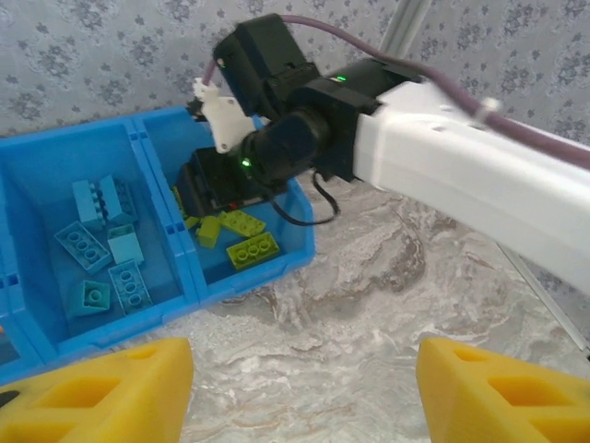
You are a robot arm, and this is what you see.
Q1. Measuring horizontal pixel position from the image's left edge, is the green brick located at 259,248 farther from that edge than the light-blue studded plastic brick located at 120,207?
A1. yes

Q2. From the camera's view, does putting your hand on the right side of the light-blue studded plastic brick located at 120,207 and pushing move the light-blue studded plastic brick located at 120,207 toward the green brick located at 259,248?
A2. no

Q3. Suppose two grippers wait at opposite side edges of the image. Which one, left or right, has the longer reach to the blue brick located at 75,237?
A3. right

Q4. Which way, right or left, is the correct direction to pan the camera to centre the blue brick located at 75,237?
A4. left

